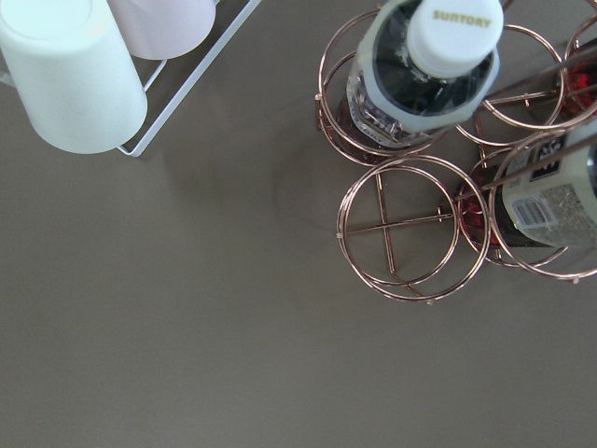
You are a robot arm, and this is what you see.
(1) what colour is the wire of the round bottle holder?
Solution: Copper / rose gold
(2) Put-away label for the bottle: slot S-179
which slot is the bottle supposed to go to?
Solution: S-179
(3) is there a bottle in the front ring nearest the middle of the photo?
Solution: No, it's empty
(4) Check the photo: how much farther is the point at [311, 129] than the point at [444, 114]?
Solution: 18.9 cm.
(5) which one is more distant the spot located at [423, 79] or the point at [202, 316]
Solution: The point at [202, 316], by depth.
(6) Let me know the depth of the point at [301, 154].
Solution: It's roughly 37.0 cm from the lens.
(7) In this image, is the point at [113, 231] over 56 cm away from the camera? Reply YES or NO.
Solution: NO
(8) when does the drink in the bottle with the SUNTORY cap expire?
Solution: Can't tell the expiry date from this photo.
